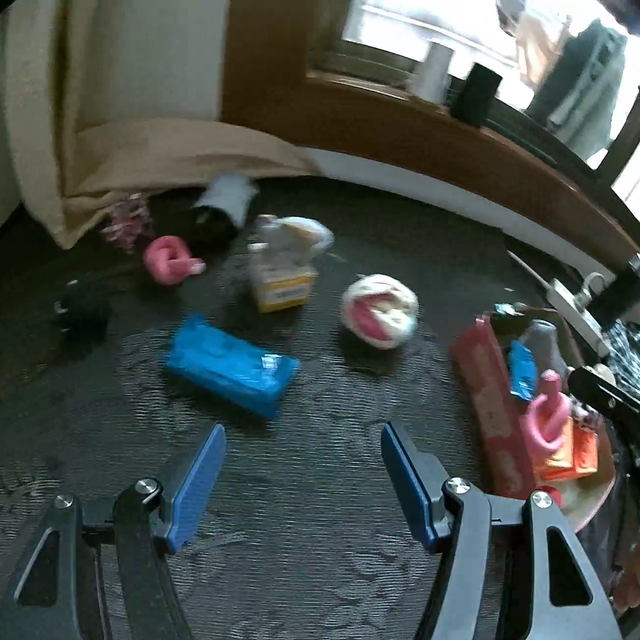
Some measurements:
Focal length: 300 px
Give an estimate of the distance between the white-and-pink ball at <379, 310> and the beige curtain at <150, 153>.

about 34.3 centimetres

The yellow box at <281, 288> from the blue packet at <232, 367>, distance?

about 7.9 centimetres

Does the white-and-pink ball at <379, 310> fit in 3.4 centimetres of space side to side?

no

